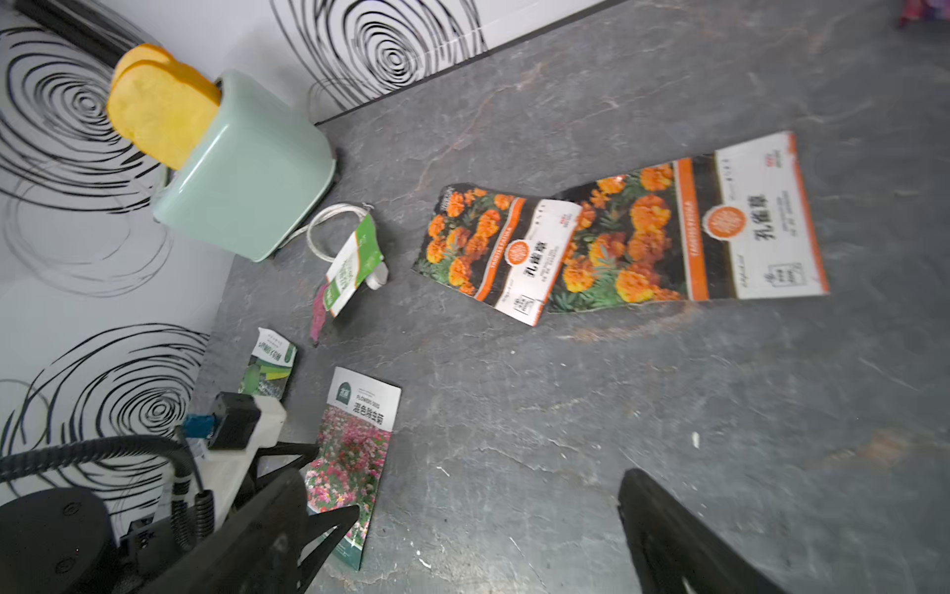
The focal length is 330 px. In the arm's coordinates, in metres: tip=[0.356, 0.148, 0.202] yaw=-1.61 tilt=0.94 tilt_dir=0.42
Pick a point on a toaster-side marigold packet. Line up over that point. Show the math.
Toaster-side marigold packet: pixel (484, 247)
Spot straight below the gripper: (599, 448)
Offset right in the picture: about -0.090 m
Offset up in the picture: about 0.177 m
Picture right, in the arm's axes = (cos(yaw), sin(yaw)) = (cos(-1.61), sin(-1.61)) = (-0.039, -0.999)
Picture up, in the arm's axes = (-sin(yaw), cos(yaw)) = (0.999, -0.039)
Move = offset right * picture right + offset up * picture up = -0.090 * (-0.039, -0.999) + 0.177 * (0.999, -0.039) = (0.180, 0.083) m
Goal = tip + move = (0.356, 0.148) + (0.180, 0.083) = (0.536, 0.231) m
Distance to move = sqrt(0.180^2 + 0.083^2) = 0.198 m
Lined up before the move (within 0.02 m)? 0.198 >= 0.02, so no
